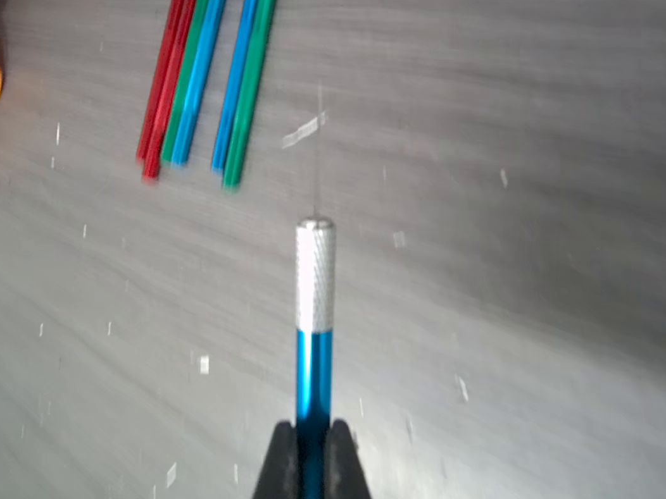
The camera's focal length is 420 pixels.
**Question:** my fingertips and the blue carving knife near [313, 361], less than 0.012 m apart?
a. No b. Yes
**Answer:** a

